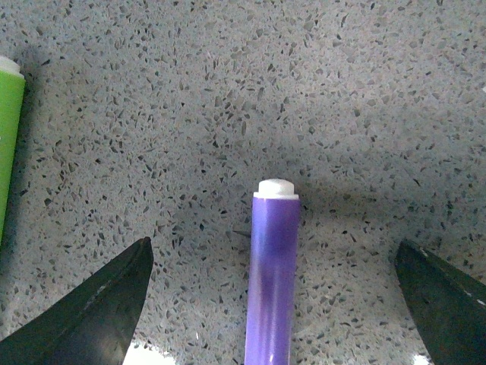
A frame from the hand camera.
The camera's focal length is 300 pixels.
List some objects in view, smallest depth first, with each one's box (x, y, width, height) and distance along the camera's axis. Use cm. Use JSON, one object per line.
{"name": "purple marker", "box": [245, 179, 55, 186], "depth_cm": 9.5}
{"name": "green marker", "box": [0, 56, 25, 184], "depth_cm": 11.2}

